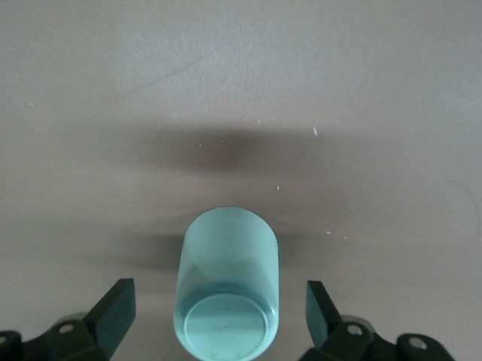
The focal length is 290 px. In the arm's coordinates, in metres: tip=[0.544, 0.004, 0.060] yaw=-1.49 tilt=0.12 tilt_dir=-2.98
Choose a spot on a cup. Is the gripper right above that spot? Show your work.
Cup: pixel (228, 282)
Where the gripper would land: (223, 287)
Error right in the image ≈ 0.003 m
Error up in the image ≈ 0.016 m
Image right, in the arm's axes = (cos(yaw), sin(yaw)) = (cos(-1.49), sin(-1.49)) = (0.081, -0.997)
Image up, in the arm's axes = (-sin(yaw), cos(yaw)) = (0.997, 0.081)
Move = error right * image right + error up * image up = 0.003 * (0.081, -0.997) + 0.016 * (0.997, 0.081) = (0.016, -0.002) m
Goal = tip + move = (0.544, 0.004) + (0.016, -0.002) = (0.560, 0.002) m
Length of the move = sqrt(0.016^2 + (-0.002)^2) = 0.016 m
Lined up (within 0.02 m)? 0.016 < 0.02, so yes
